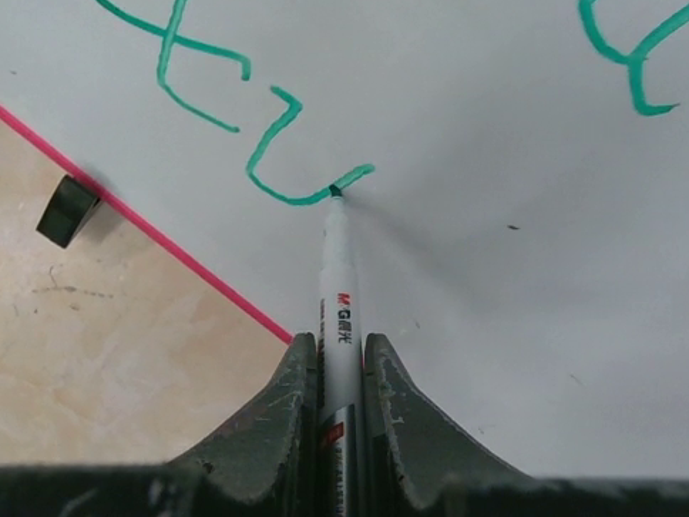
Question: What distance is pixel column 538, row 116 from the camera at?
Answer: About 14.1 cm.

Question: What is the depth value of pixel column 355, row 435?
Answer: About 9.9 cm.

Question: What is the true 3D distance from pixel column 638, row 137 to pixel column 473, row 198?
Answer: About 4.5 cm.

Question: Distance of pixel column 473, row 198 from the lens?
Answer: About 16.5 cm.

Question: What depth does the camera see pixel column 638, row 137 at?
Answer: About 13.4 cm.

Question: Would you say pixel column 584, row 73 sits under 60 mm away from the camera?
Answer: No.

